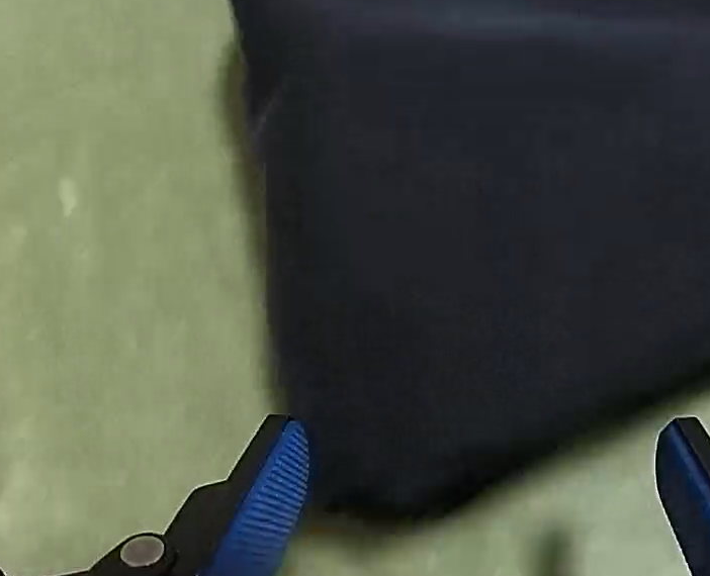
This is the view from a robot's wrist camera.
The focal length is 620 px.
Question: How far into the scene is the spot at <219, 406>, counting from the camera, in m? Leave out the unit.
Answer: 0.175

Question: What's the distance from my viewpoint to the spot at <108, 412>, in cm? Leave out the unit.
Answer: 17.2

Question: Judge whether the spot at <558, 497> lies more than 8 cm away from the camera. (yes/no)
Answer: Yes

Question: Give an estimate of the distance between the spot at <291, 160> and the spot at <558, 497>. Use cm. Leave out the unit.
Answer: 12.1

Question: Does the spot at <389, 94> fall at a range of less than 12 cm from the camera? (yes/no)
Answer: No

